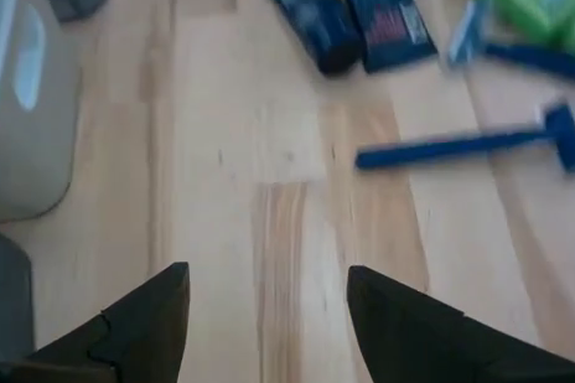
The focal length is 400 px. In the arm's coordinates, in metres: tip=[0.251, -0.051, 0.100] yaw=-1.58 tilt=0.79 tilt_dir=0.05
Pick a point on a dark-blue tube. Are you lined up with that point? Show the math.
Dark-blue tube: at (310, 4)
Where the gripper would land, going straight down: (266, 333)
Gap right in the image ≈ 0.033 m
Gap up in the image ≈ 0.182 m
Image right, in the arm's axes = (cos(yaw), sin(yaw)) = (cos(-1.58), sin(-1.58)) = (-0.009, -1.000)
Image up, in the arm's axes = (-sin(yaw), cos(yaw)) = (1.000, -0.009)
Move = gap right × image right + gap up × image up = 0.033 × (-0.009, -1.000) + 0.182 × (1.000, -0.009) = (0.182, -0.035) m
Target = tip + move = (0.251, -0.051) + (0.182, -0.035) = (0.433, -0.086) m
Distance to move = √(0.182² + (-0.035)²) = 0.185 m
Lined up (within 0.02 m)? 0.185 ≥ 0.02, so no
